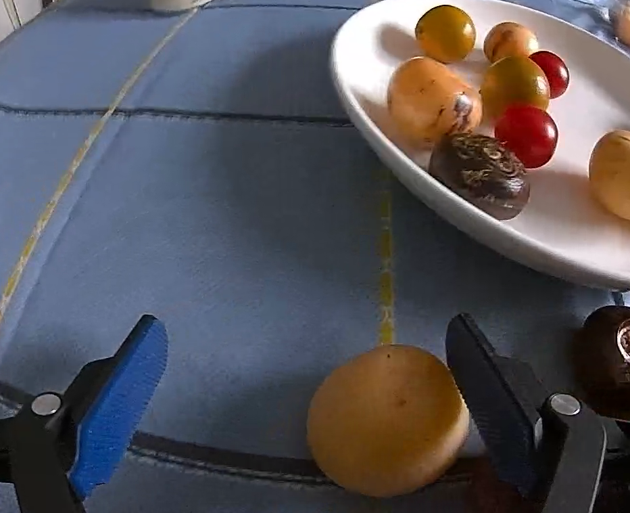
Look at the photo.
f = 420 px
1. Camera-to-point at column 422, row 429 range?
9.8 cm.
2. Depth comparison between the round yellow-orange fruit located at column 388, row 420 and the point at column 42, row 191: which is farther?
The point at column 42, row 191.
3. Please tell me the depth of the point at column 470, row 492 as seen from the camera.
11.0 cm.
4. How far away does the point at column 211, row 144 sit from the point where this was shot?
19.6 cm.
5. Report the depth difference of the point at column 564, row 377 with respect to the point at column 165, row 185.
-4.9 cm.
